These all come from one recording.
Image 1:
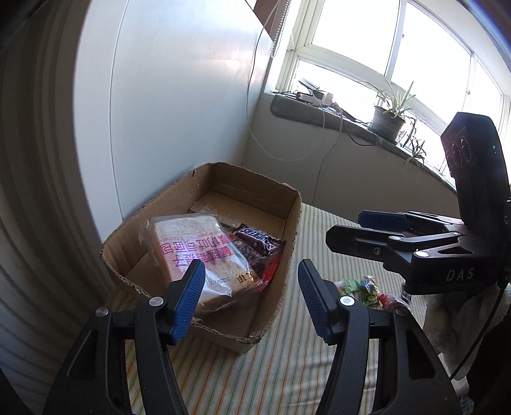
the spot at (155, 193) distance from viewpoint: 23.3 cm
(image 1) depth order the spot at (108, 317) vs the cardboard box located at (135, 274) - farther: The cardboard box located at (135, 274)
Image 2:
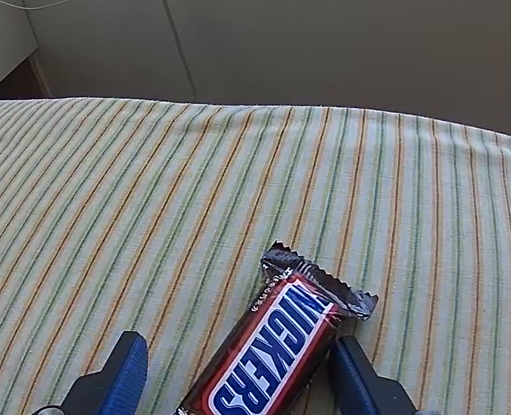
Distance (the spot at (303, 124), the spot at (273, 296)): 10.5 cm
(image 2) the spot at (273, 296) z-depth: 11.3 cm
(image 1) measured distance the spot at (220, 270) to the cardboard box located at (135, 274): 10.7 cm
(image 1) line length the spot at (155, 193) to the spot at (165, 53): 17.2 cm
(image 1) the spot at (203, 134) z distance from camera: 31.7 cm
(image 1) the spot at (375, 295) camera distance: 23.7 cm
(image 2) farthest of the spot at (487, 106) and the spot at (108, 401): The spot at (487, 106)
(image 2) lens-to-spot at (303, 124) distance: 19.1 cm
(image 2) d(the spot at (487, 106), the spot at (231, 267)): 51.9 cm
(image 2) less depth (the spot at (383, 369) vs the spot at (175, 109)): The spot at (383, 369)
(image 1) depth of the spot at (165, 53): 13.5 cm
